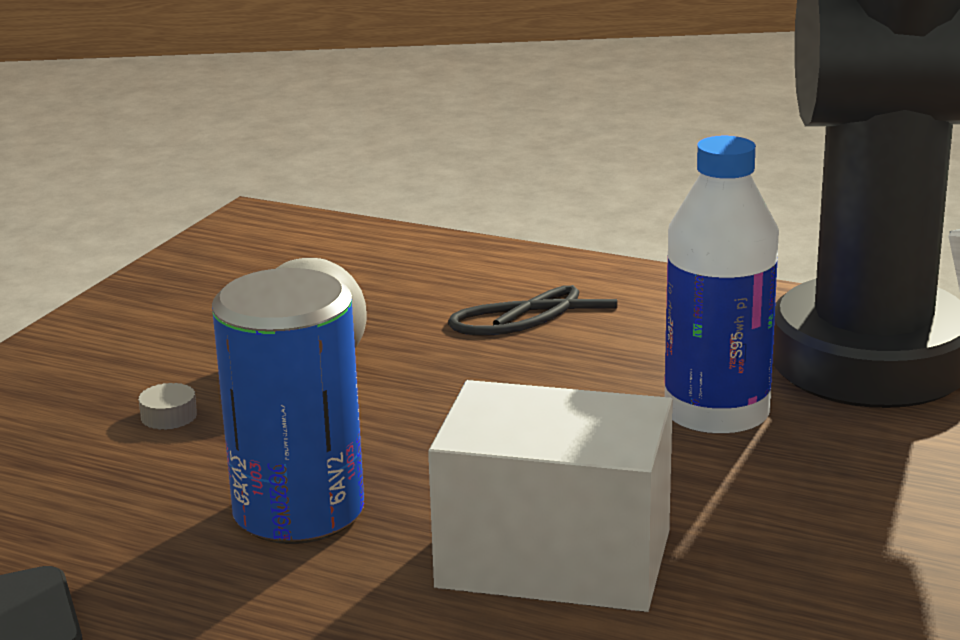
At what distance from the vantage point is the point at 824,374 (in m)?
0.951

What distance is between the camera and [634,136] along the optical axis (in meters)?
3.439

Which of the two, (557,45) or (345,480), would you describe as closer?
(345,480)

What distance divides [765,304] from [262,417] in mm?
278

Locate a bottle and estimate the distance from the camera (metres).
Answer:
[721, 294], 0.894 metres

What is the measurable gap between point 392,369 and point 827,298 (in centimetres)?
25.4

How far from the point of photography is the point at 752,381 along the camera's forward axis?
0.920m

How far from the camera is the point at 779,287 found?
1.102m

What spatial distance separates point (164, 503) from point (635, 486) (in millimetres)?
262

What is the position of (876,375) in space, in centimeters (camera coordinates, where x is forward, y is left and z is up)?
(93.8, -21.7, -3.0)

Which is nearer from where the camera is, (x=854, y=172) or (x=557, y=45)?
(x=854, y=172)

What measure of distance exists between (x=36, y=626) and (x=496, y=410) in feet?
0.752

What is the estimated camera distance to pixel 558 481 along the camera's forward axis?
76.0 cm

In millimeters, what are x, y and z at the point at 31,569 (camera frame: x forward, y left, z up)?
(808, 212, -118)

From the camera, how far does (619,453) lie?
2.496ft

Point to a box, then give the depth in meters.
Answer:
[552,494], 0.763 meters

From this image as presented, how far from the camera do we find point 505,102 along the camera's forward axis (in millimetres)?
3662

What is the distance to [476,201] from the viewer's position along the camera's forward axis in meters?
3.132

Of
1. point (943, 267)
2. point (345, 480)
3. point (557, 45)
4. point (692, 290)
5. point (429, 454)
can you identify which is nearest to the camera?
point (429, 454)
